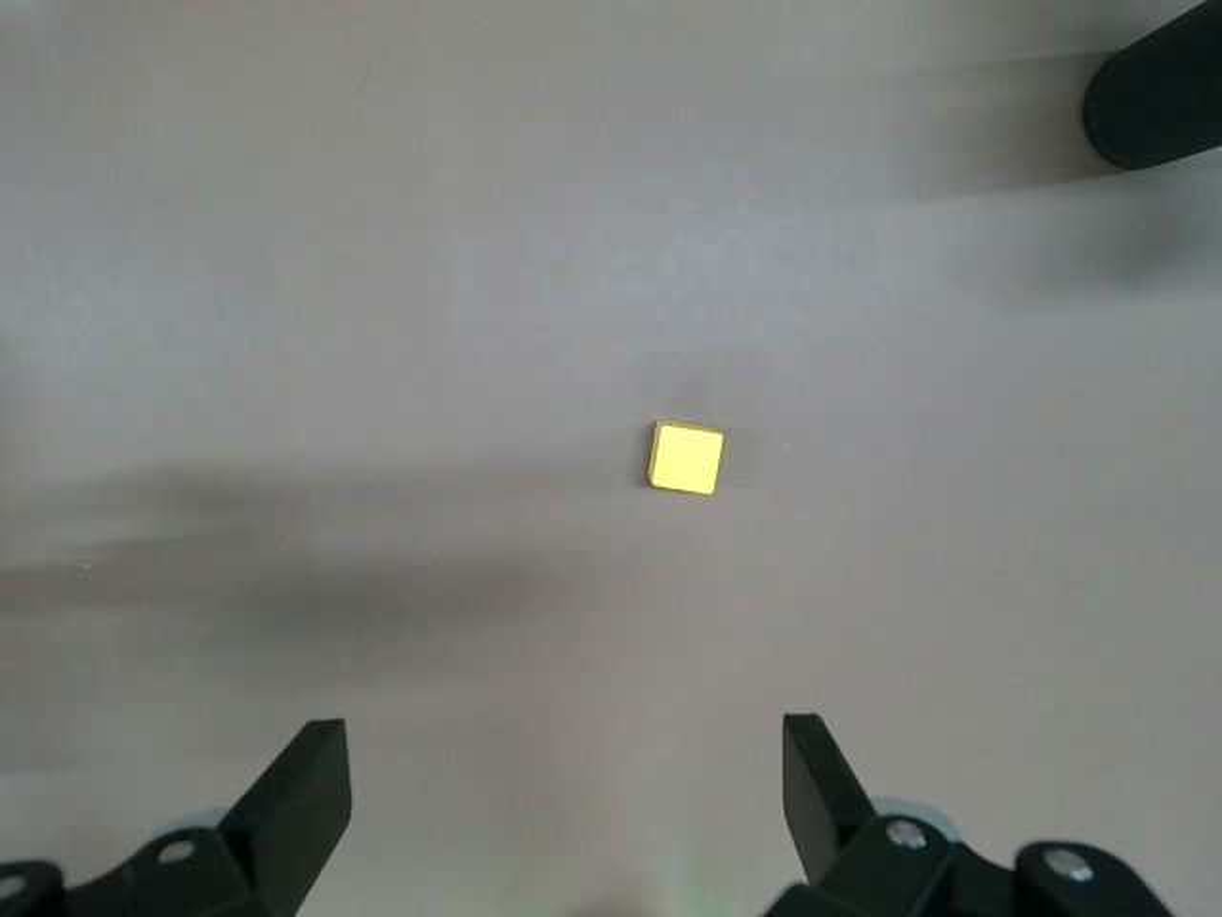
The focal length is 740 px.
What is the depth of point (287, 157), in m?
0.591
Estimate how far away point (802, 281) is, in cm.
61.5
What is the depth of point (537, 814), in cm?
68.8
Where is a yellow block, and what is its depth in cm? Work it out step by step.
Location: (684, 455)
Opposite edges: (650, 452), (720, 463)
Size in the image = sqrt((720 - 650)^2 + (463 - 452)^2) = 71 px
True size: about 5.6 cm
Depth = focal length * true size / size in the image = 740 * 5.6 / 71 = 58.4 cm
